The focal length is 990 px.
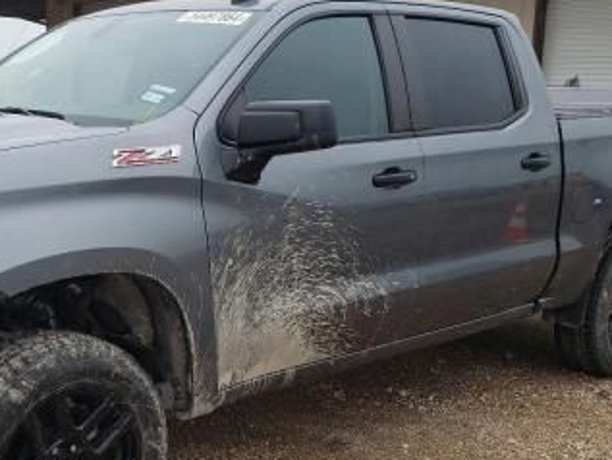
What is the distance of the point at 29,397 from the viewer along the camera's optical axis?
2.79 metres

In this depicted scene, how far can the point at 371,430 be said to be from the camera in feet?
15.1

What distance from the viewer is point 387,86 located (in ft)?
13.7

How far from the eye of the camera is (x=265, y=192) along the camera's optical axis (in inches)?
139

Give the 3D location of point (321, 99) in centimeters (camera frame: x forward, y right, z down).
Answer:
(389, 5, -50)

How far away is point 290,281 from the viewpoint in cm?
365

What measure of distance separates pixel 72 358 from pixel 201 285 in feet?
1.89

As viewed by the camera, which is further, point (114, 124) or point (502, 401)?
point (502, 401)

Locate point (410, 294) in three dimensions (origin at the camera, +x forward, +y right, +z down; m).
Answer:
(4.16, 0.43, 0.27)

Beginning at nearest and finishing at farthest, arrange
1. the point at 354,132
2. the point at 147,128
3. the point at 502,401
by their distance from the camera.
the point at 147,128, the point at 354,132, the point at 502,401

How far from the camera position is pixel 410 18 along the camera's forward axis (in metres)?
4.42

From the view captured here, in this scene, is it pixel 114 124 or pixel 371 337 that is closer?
pixel 114 124

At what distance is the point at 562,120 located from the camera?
5046 mm

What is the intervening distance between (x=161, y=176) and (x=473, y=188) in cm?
170

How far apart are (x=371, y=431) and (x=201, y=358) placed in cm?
145

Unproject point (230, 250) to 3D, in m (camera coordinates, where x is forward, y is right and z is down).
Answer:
(3.41, -0.26, 0.07)

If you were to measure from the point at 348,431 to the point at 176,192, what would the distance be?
1.79 meters

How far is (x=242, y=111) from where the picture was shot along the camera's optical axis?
347 centimetres

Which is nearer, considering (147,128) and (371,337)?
(147,128)

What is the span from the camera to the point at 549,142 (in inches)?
193

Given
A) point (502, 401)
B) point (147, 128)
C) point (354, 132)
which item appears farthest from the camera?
point (502, 401)

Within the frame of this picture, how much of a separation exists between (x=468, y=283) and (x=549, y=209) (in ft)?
2.34

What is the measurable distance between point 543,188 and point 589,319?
38.1 inches
